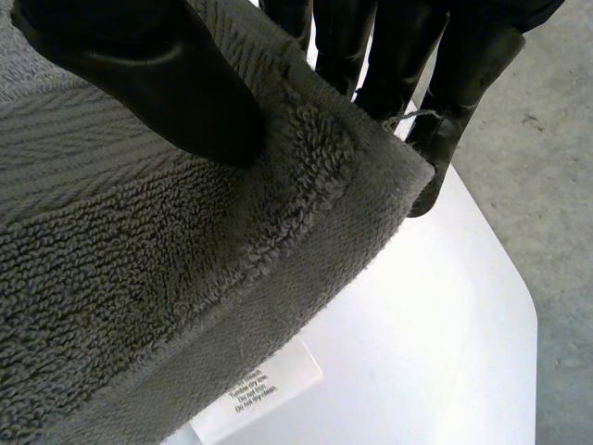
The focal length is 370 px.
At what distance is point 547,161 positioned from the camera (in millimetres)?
454

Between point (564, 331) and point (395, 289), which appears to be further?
point (564, 331)

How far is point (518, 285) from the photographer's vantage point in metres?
0.496

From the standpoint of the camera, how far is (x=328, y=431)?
0.180 meters

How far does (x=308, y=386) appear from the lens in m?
0.182

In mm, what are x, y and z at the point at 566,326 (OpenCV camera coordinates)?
(388, 152, 512)

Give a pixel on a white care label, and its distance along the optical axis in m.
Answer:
(253, 388), 0.162 m

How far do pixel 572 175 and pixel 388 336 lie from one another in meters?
0.372

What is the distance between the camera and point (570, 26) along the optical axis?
39.8 centimetres

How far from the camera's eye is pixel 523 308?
1.541ft

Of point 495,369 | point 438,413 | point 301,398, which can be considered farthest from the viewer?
point 495,369

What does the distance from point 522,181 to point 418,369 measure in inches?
13.67

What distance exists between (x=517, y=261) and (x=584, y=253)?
77mm

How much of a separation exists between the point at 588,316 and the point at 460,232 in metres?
0.251

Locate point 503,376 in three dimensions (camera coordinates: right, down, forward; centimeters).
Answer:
(20.0, 15.0, 34.4)

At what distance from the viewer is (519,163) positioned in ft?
1.545

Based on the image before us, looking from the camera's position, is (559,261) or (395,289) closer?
(395,289)

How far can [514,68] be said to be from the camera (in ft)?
1.433
